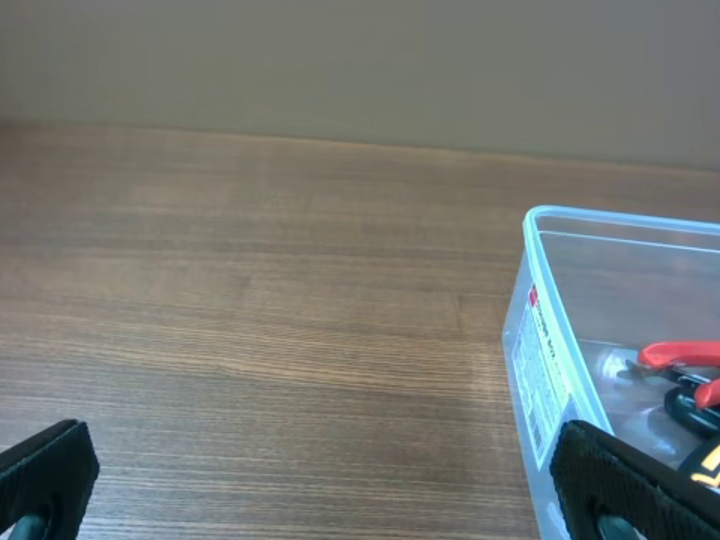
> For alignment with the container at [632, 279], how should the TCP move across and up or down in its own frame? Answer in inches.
7.6 to the right, 2.6 down
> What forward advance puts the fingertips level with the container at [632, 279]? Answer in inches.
8.0
